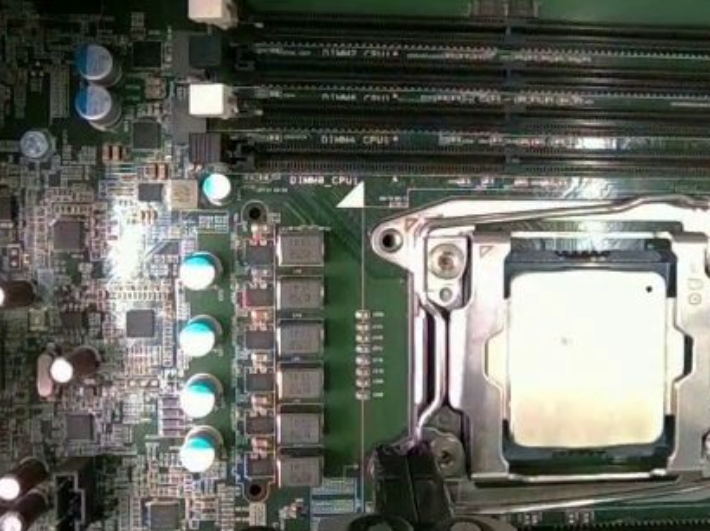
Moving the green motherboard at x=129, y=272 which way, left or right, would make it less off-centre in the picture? right
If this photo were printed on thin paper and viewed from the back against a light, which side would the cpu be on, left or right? left
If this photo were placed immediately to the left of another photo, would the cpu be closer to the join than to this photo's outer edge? yes
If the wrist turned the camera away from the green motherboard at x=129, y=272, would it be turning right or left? right
